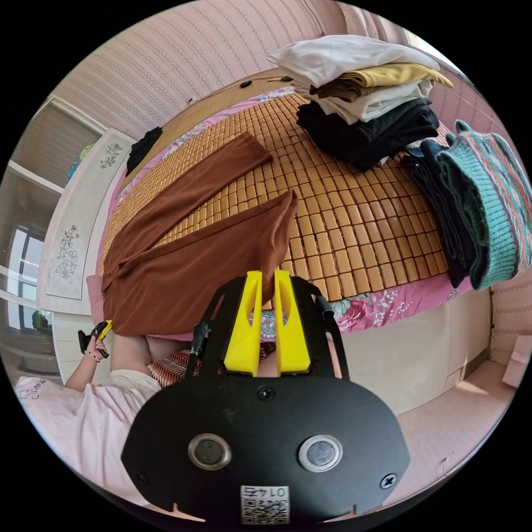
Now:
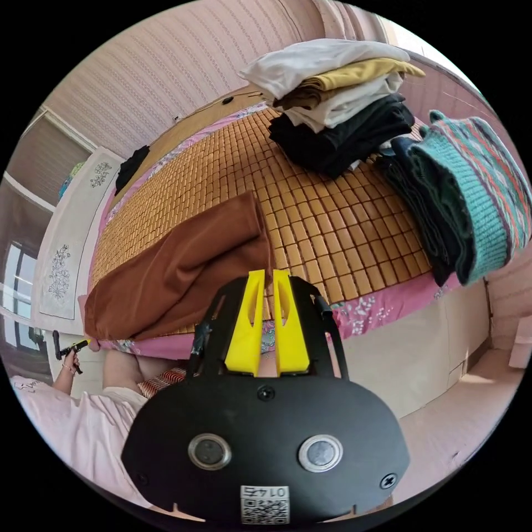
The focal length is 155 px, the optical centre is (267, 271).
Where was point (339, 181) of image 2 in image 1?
[368, 174]
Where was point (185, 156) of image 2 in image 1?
[203, 137]
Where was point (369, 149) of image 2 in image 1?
[398, 147]
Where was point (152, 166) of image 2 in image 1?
[166, 147]
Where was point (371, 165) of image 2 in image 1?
[398, 163]
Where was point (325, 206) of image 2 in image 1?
[354, 197]
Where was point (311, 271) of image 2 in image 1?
[340, 261]
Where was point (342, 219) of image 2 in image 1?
[371, 212]
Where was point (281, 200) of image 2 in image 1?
[311, 187]
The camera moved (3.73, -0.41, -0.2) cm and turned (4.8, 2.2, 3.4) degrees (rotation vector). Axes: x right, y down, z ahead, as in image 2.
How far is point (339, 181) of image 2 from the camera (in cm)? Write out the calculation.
Same point in image 1: (368, 174)
Lens distortion: too large to triangulate
Estimated depth ~ 26.2 cm
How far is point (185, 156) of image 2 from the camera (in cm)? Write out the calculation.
Same point in image 1: (203, 137)
Lens distortion: too large to triangulate
Estimated depth ~ 52.2 cm
